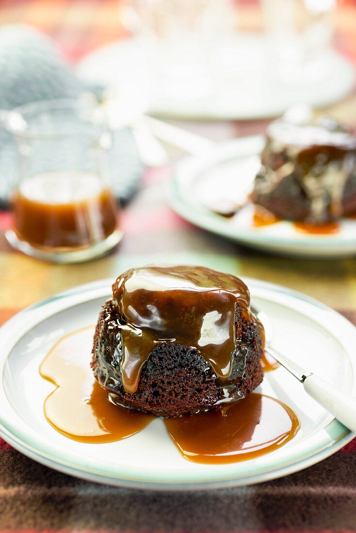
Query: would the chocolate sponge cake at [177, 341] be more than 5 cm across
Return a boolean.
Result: true
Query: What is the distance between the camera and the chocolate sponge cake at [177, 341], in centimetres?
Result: Looks like 47.3 cm.
